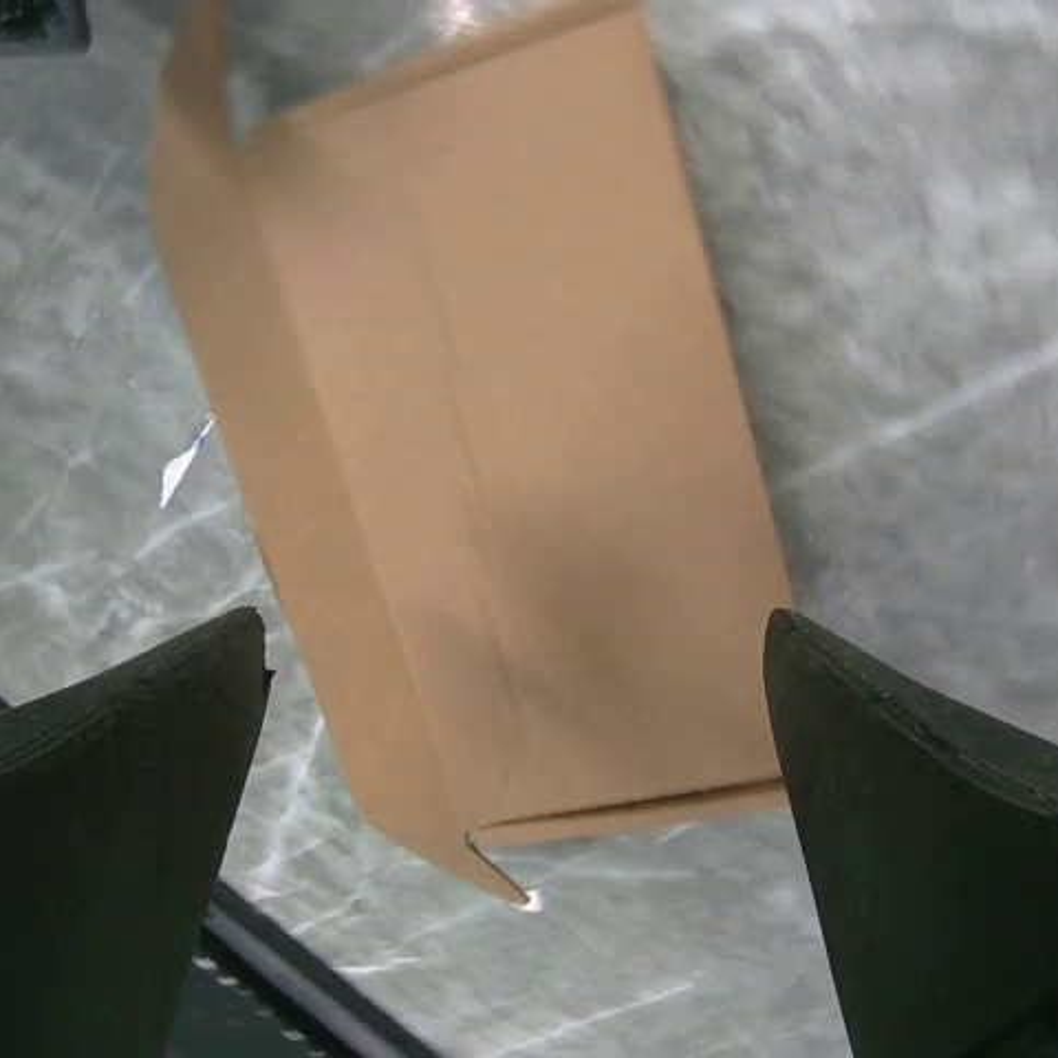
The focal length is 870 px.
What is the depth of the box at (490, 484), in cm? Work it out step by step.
Physical size ≈ 18.2 cm
Endpoints: (387, 74), (580, 837)
Apparent size = √((580 - 387)² + (837 - 74)²) = 787 px
Depth = focal length · physical size / apparent size = 870 · 18.2 / 787 = 20.1 cm
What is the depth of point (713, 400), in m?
0.18
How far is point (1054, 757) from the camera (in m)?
0.08
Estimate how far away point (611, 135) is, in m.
0.18
